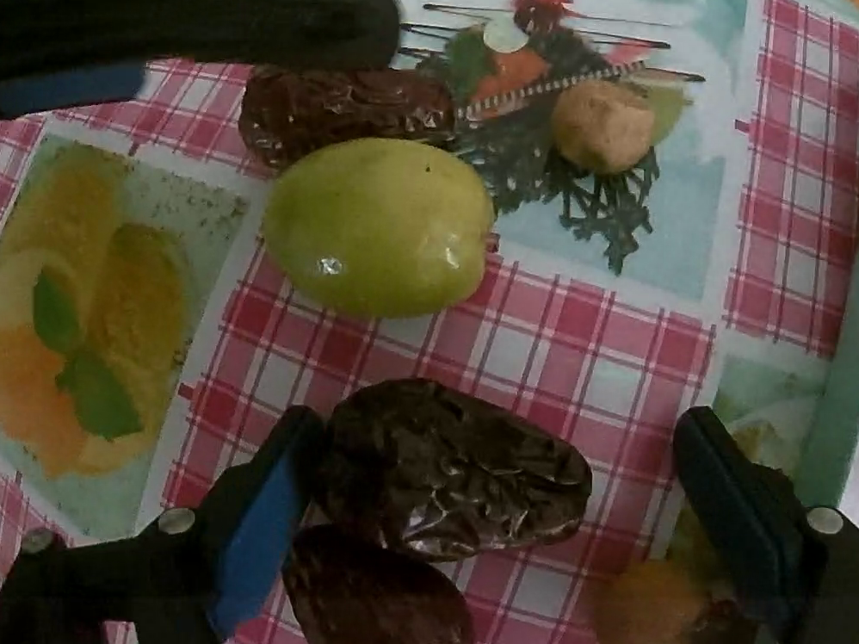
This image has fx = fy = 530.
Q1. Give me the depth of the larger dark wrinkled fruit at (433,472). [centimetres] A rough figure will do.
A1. 9 centimetres.

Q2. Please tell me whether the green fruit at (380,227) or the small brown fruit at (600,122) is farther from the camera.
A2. The small brown fruit.

